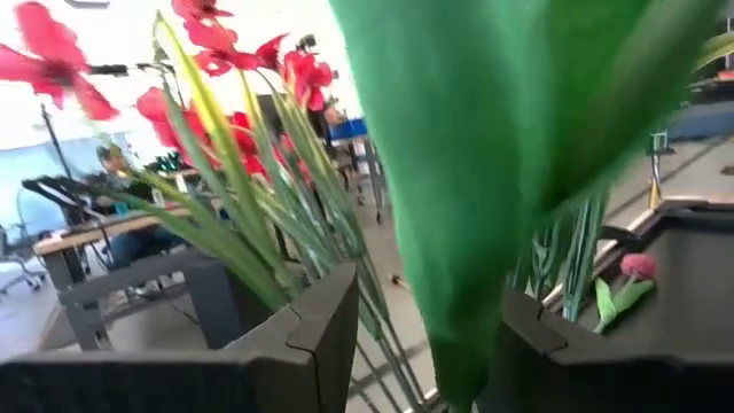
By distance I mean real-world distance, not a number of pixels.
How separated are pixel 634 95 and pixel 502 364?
0.051 metres

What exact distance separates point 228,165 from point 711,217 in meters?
0.722

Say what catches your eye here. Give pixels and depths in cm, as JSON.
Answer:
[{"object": "green sprig", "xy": [482, 172], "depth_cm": 5.6}]

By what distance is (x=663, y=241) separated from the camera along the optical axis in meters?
0.550

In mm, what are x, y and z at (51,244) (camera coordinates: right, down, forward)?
(-1724, 189, 1983)

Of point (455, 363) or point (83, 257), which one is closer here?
point (455, 363)

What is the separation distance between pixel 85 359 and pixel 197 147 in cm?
10.7

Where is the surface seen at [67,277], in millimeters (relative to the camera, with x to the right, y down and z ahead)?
(-1756, 388, 2126)

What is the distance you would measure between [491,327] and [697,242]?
637mm

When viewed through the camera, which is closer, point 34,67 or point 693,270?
point 34,67

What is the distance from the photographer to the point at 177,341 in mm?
2323

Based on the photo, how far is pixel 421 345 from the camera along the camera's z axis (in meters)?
1.857

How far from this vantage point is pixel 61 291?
2063mm

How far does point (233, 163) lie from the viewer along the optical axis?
12.8 cm

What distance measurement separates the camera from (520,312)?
7.2 centimetres

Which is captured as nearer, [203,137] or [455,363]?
[455,363]

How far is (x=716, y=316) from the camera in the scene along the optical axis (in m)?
0.369

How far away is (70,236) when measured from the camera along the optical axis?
206.1 cm
